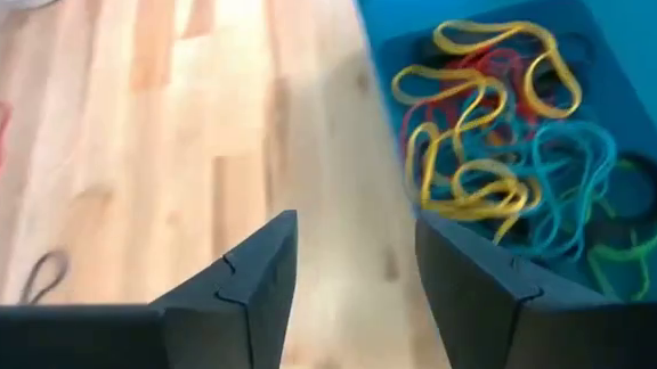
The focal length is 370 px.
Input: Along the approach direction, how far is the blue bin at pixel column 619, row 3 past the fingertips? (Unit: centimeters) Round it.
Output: 19 cm.
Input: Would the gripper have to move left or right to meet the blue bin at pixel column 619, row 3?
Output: Right.
